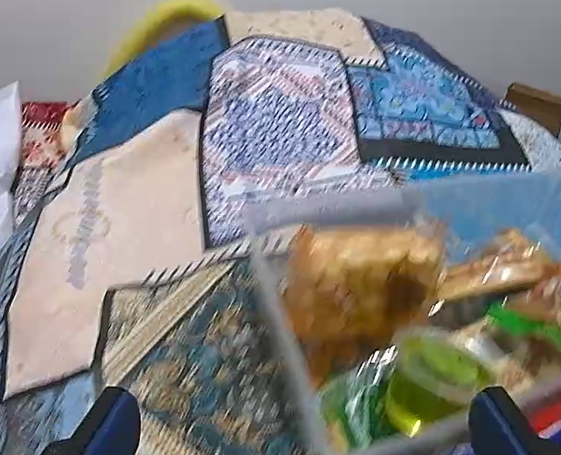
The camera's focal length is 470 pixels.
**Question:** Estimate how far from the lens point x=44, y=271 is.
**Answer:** Around 34.3 centimeters.

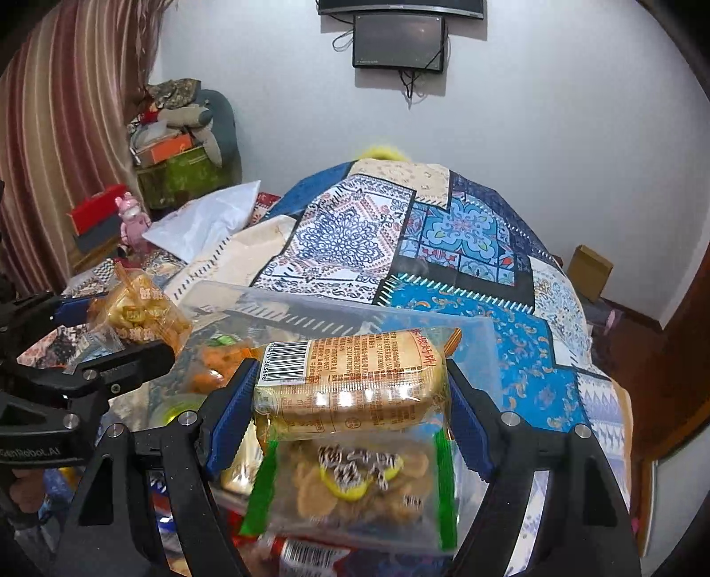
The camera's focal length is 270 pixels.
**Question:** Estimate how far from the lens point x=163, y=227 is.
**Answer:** Around 81.3 centimeters.

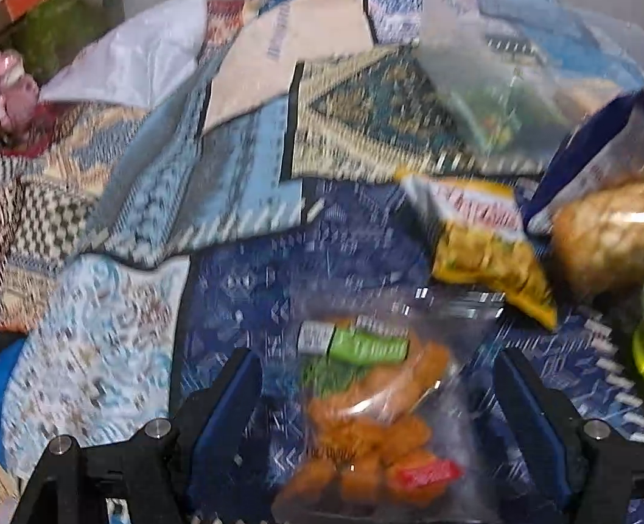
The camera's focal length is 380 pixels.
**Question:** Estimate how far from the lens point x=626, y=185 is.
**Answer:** Around 11.7 centimeters.

